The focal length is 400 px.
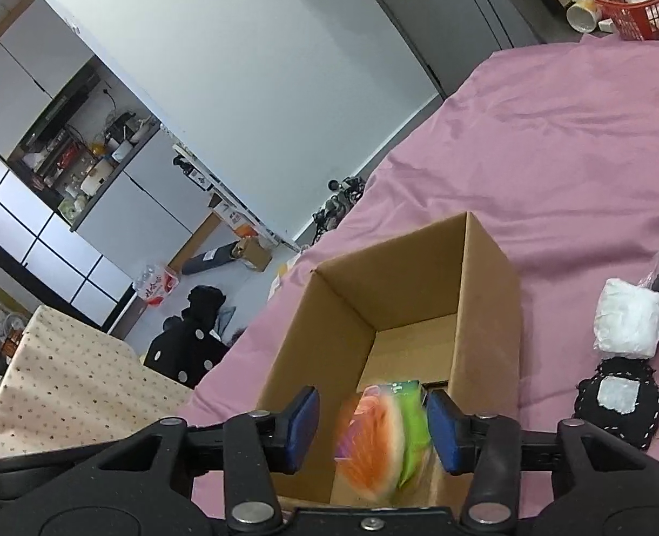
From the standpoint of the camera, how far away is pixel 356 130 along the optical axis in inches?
59.05

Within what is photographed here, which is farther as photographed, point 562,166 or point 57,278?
point 57,278

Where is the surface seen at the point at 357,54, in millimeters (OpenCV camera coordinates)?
(87, -827, 1397)

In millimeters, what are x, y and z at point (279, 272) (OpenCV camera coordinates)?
(-159, 13, 1278)

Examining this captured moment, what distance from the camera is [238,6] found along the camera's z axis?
3.823 feet

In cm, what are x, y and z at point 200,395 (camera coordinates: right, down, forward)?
(-17.4, 16.5, 49.8)

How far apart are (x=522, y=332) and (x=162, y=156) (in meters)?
2.40

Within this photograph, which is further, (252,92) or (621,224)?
(252,92)

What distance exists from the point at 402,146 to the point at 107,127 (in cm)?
243.3

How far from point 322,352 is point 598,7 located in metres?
0.76

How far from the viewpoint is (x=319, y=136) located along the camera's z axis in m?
1.45

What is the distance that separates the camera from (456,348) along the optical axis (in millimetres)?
181

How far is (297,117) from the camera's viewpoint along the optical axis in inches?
55.03

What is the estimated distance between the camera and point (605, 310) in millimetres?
189

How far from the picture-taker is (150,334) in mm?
2185

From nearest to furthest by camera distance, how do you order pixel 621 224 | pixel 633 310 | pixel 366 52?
pixel 633 310
pixel 621 224
pixel 366 52

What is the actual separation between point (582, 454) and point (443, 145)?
0.49 m

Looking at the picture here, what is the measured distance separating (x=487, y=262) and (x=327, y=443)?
18.2 centimetres

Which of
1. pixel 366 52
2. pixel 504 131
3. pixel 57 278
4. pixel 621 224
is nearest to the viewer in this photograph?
pixel 621 224

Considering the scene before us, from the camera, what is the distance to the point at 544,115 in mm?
397

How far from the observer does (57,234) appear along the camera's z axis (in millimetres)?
2417

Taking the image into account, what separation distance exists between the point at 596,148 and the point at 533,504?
0.33 metres

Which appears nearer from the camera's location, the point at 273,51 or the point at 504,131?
the point at 504,131
